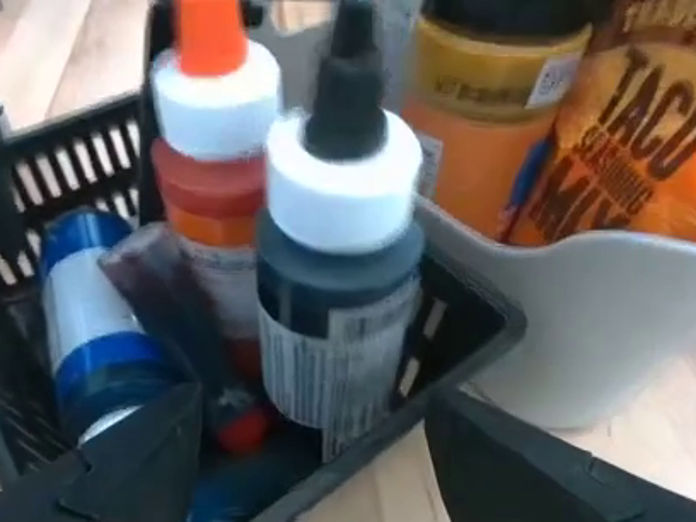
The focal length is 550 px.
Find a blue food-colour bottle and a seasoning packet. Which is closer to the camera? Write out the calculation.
Blue food-colour bottle: at (338, 231), depth ≈ 10.0 cm
Seasoning packet: at (688, 156), depth ≈ 12.3 cm
Compare the depths: 10.0 < 12.3
Closer to the camera: blue food-colour bottle
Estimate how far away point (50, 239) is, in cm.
17.4
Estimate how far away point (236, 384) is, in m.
0.149
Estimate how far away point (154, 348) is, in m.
0.142
